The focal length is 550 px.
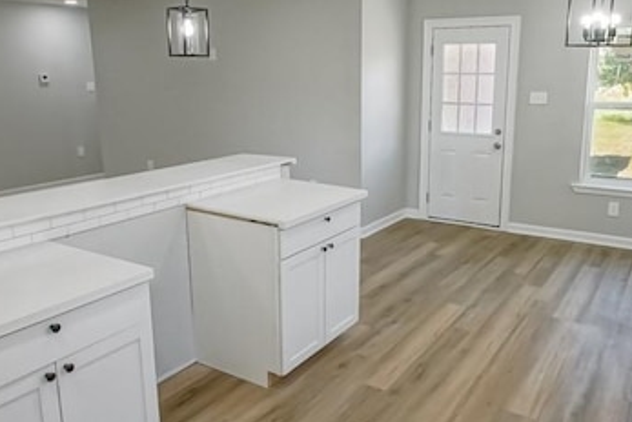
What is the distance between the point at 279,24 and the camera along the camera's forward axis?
5203mm

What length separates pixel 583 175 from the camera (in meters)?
4.84

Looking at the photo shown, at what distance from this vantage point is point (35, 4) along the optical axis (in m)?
7.31

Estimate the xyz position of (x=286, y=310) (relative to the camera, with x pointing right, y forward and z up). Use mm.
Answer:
(-133, 2790, -486)

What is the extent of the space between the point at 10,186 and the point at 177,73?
2889 mm

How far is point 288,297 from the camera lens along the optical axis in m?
2.78

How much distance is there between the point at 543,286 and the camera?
400 cm

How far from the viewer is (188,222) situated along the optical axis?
2.96 metres

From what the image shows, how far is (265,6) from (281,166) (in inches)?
94.5

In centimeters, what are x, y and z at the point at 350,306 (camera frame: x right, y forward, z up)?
(22, 331, -56)

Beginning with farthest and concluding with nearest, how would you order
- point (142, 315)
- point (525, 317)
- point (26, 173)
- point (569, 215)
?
point (26, 173) → point (569, 215) → point (525, 317) → point (142, 315)

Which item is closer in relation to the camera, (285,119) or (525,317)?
(525,317)

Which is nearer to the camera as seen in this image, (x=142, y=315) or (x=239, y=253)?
(x=142, y=315)

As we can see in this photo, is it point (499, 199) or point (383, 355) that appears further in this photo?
point (499, 199)

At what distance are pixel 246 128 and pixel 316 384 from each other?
3.42 metres

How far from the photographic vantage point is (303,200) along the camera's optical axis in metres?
3.01

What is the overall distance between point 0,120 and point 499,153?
6042 mm

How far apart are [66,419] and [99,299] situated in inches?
15.3

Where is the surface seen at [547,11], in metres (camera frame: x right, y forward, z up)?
(2.08, 4.67, 1.79)

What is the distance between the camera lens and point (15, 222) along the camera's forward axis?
7.30 feet

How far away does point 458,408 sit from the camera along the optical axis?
8.74 feet

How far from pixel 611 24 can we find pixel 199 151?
4.41 m

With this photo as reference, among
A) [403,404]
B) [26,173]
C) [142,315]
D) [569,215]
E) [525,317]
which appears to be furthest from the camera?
[26,173]
